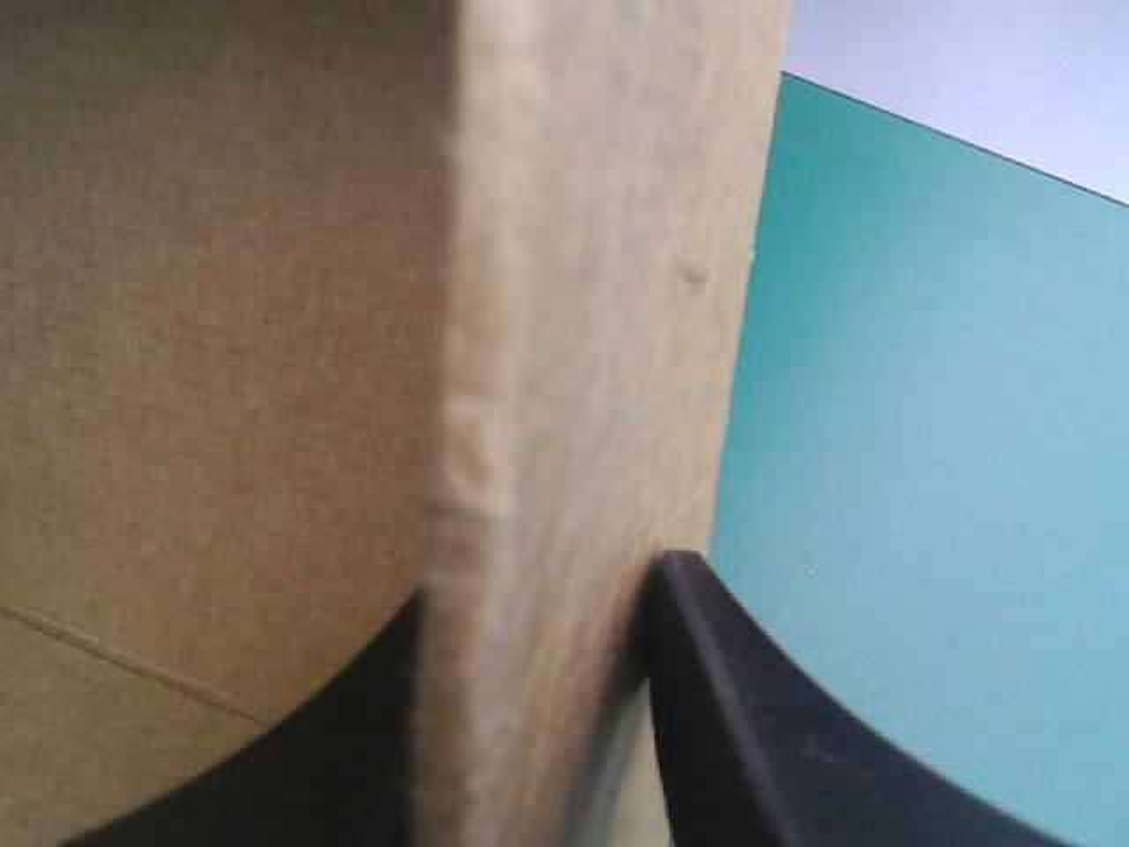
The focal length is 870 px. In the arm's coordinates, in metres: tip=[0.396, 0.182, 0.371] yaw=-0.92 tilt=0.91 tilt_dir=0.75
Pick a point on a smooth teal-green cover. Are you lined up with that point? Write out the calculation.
Smooth teal-green cover: at (923, 530)
Going straight down, the gripper lands at: (650, 816)
Gap right in the image ≈ 0.132 m
Gap up in the image ≈ 0.119 m
Image right, in the arm's axes = (cos(yaw), sin(yaw)) = (cos(-0.92), sin(-0.92)) = (0.606, -0.796)
Image up, in the arm's axes = (-sin(yaw), cos(yaw)) = (0.796, 0.606)
Move = gap right × image right + gap up × image up = 0.132 × (0.606, -0.796) + 0.119 × (0.796, 0.606) = (0.175, -0.033) m
Target = tip + move = (0.396, 0.182) + (0.175, -0.033) = (0.571, 0.149) m
Length of the move = √(0.175² + (-0.033)²) = 0.178 m
Lined up (within 0.02 m)? 0.178 ≥ 0.02, so no
